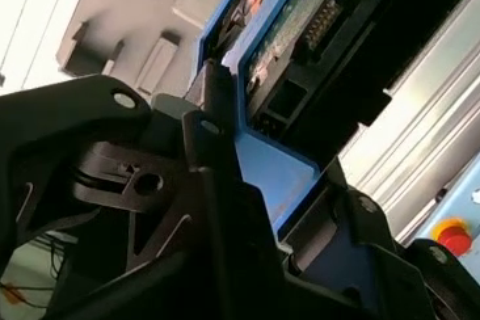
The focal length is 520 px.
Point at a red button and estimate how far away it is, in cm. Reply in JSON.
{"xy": [454, 236], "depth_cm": 49.1}
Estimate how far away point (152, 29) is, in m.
0.437
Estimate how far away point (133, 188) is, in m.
0.110
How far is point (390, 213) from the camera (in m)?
0.548
